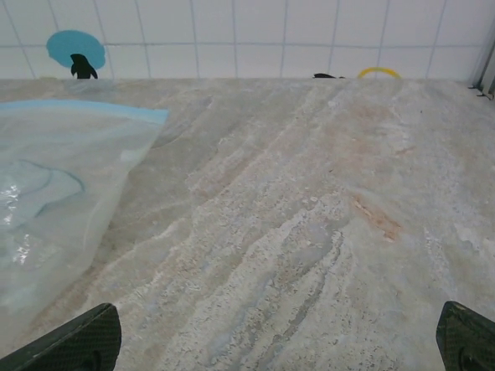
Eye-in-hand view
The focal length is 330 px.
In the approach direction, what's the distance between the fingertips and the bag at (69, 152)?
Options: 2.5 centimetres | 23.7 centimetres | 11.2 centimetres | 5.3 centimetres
23.7 centimetres
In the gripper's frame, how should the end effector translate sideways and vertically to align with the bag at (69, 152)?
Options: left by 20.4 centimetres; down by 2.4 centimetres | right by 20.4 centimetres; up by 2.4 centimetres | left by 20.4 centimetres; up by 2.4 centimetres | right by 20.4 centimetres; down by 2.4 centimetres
left by 20.4 centimetres; down by 2.4 centimetres
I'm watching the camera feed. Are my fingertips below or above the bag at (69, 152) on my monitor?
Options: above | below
below
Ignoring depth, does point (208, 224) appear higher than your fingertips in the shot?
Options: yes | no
yes
